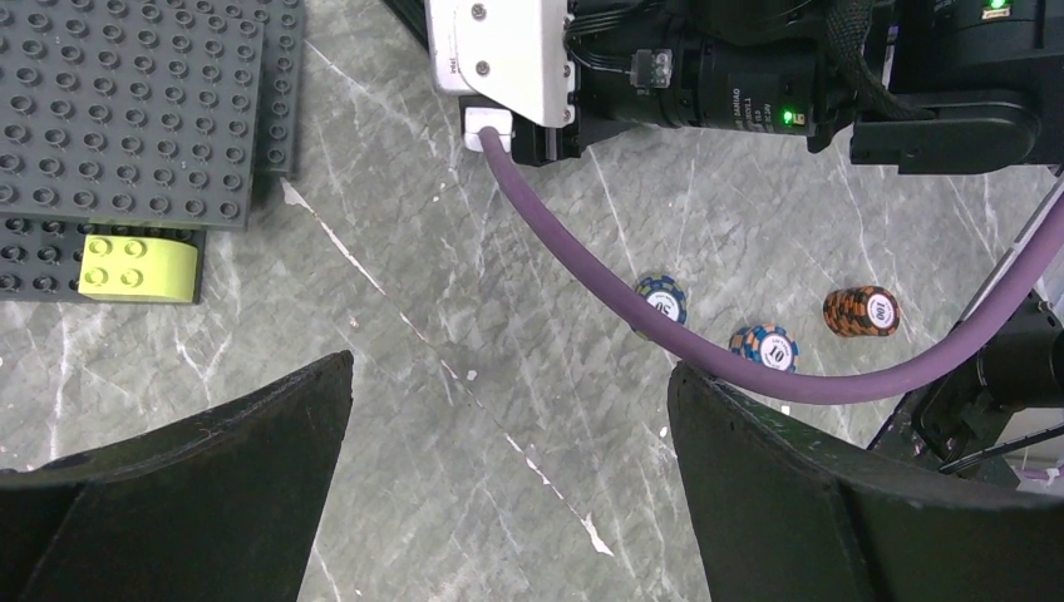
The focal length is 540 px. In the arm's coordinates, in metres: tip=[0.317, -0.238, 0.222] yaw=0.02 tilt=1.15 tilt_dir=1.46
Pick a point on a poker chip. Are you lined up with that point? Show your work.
Poker chip: pixel (862, 310)
Spot straight below the gripper: (432, 408)
Gap right in the image ≈ 0.321 m
Gap up in the image ≈ 0.080 m
Image right, in the arm's axes = (cos(yaw), sin(yaw)) = (cos(0.02), sin(0.02)) = (1.000, 0.020)
Image up, in the arm's axes = (-sin(yaw), cos(yaw)) = (-0.020, 1.000)
Move = gap right × image right + gap up × image up = 0.321 × (1.000, 0.020) + 0.080 × (-0.020, 1.000) = (0.319, 0.086) m
Target = tip + move = (0.317, -0.238) + (0.319, 0.086) = (0.636, -0.152) m
Distance to move = √(0.319² + 0.086²) = 0.330 m
Lined up (within 0.02 m)? 0.330 ≥ 0.02, so no
